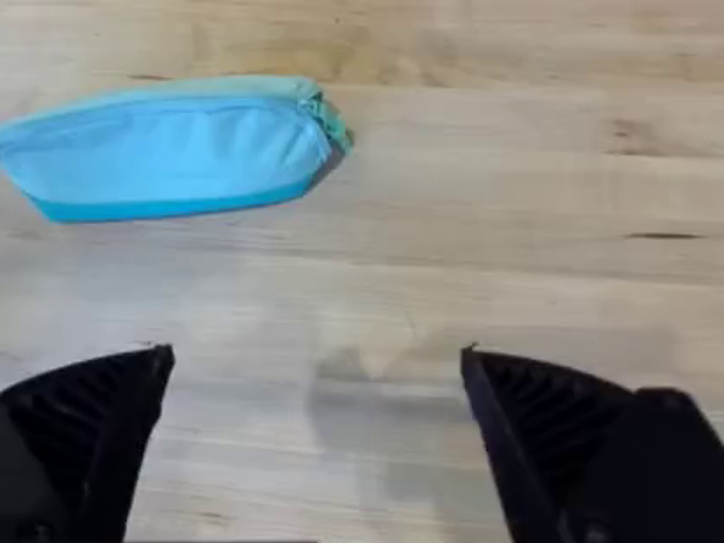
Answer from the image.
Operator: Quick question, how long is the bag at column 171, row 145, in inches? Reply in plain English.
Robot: Judging from the image, the bag at column 171, row 145 is about 9.5in long.
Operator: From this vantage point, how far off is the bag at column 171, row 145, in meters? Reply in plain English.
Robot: In this image, the depth of the bag at column 171, row 145 is roughly 0.436m.
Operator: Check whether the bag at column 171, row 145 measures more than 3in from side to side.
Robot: Yes
